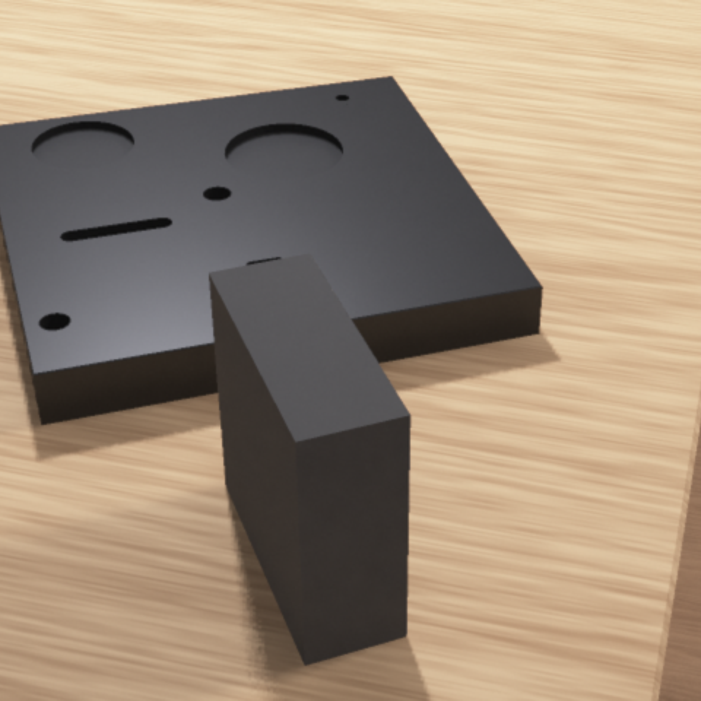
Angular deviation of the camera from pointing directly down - 54 degrees
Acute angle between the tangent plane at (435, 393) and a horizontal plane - 0 degrees
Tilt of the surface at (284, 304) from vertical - 90 degrees
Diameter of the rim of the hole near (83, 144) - 4 cm
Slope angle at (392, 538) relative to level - 90 degrees
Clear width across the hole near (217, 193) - 1 cm
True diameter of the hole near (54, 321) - 1 cm
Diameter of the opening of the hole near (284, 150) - 5 cm
